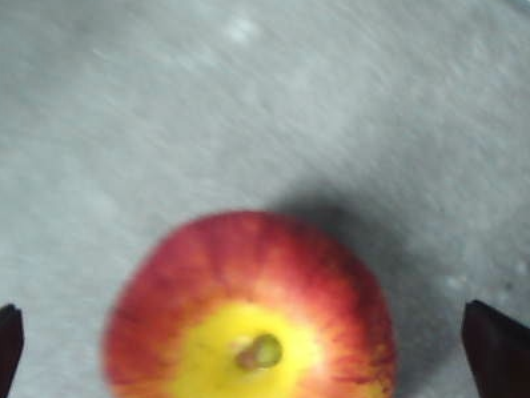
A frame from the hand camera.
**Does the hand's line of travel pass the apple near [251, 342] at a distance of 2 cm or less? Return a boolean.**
True

